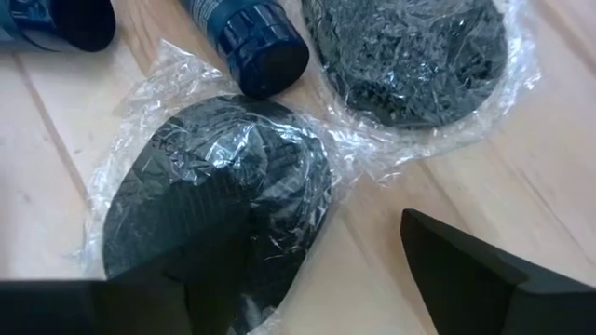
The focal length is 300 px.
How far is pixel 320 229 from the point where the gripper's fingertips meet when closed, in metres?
0.005

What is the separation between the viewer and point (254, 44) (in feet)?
0.320

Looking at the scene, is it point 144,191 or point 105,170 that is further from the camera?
point 105,170

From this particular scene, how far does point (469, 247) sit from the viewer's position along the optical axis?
7.5cm

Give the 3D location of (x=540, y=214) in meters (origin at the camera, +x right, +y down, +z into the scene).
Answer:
(0.093, 0.017, 0.115)

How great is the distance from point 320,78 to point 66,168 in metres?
0.112

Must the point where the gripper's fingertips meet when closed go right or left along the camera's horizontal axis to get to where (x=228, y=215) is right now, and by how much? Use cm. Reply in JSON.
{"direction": "left", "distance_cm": 3.3}

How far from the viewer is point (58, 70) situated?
0.130 m

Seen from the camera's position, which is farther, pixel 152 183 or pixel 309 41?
pixel 309 41

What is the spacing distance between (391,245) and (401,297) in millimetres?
20

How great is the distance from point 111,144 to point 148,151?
1.28 inches

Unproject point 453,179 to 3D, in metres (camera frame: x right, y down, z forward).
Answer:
(0.061, 0.004, 0.118)

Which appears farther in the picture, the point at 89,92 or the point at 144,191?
the point at 89,92

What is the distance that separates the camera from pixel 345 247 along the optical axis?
0.383 feet

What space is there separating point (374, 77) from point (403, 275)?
0.076 m

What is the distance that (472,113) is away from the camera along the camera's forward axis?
120mm

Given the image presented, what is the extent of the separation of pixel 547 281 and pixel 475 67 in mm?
85

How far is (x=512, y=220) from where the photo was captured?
115mm

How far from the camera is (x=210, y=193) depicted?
10.1 centimetres

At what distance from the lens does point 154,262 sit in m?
0.066

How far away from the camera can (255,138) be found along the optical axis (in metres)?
0.104

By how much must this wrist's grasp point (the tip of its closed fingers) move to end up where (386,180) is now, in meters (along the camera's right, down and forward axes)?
(0.024, -0.014, 0.010)

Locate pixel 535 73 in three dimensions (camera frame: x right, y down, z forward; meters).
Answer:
(0.096, -0.039, 0.121)

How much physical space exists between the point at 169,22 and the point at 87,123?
2.17 inches

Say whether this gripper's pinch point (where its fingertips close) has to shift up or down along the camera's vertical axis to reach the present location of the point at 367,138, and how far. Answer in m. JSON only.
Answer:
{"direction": "up", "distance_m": 0.031}
